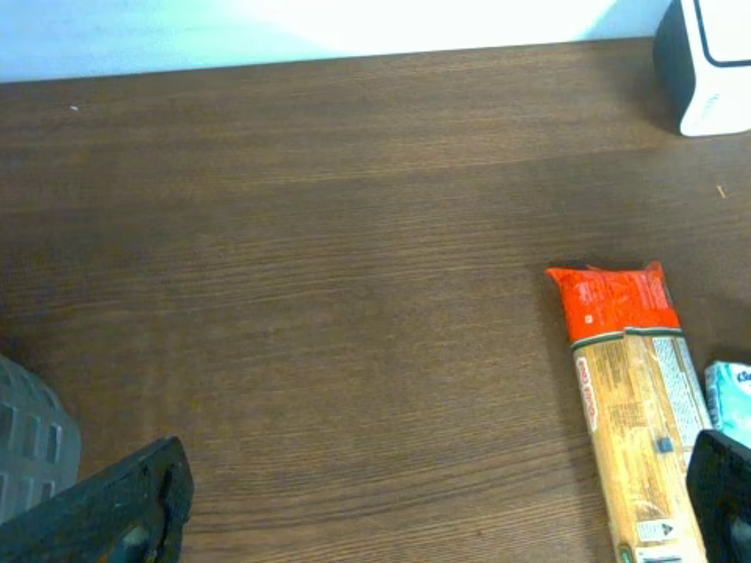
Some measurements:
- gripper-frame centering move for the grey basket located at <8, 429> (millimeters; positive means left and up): 215, -103
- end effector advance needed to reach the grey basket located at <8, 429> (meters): 0.121
